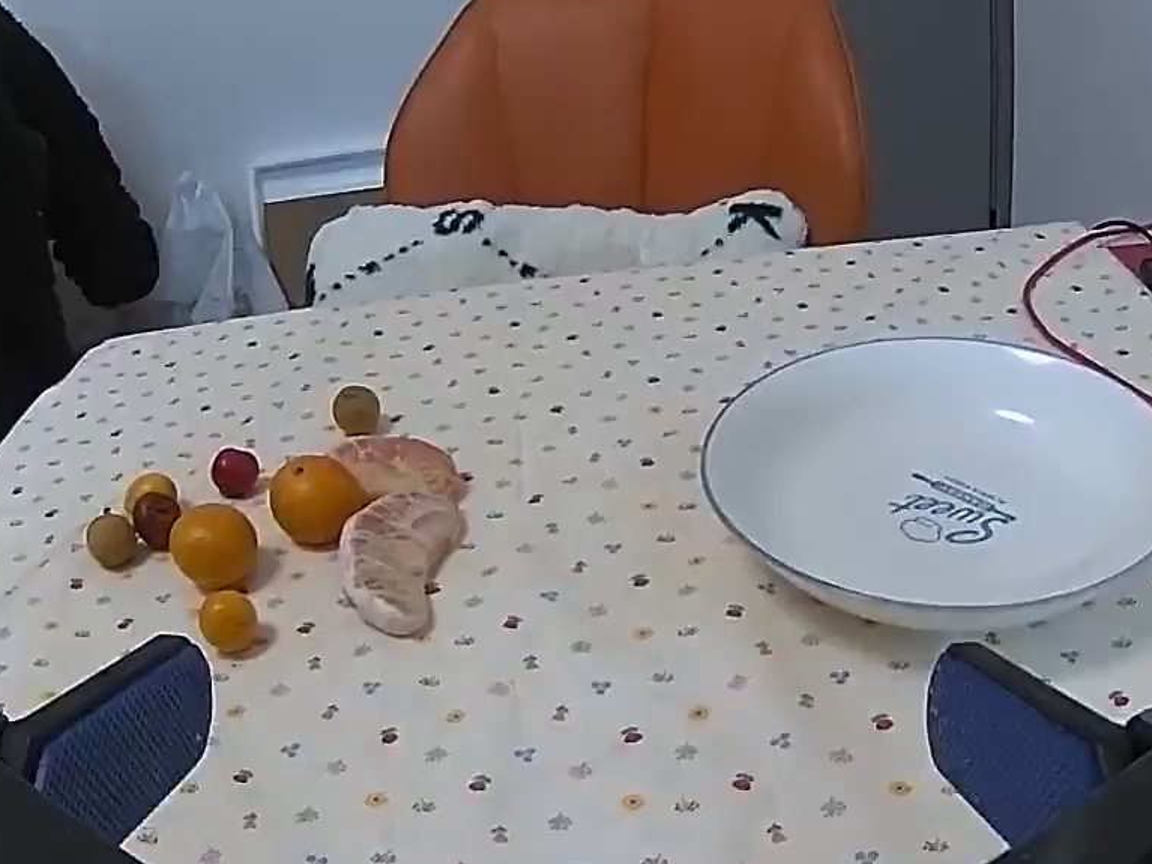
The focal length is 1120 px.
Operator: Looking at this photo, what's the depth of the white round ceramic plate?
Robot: The scene depth at the white round ceramic plate is 48.6 cm.
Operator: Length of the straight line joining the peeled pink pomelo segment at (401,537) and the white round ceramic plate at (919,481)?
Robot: The peeled pink pomelo segment at (401,537) and the white round ceramic plate at (919,481) are 23.3 cm apart.
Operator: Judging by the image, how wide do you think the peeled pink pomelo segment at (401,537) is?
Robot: To grasp the peeled pink pomelo segment at (401,537), the gripper must open about 4.3 cm.
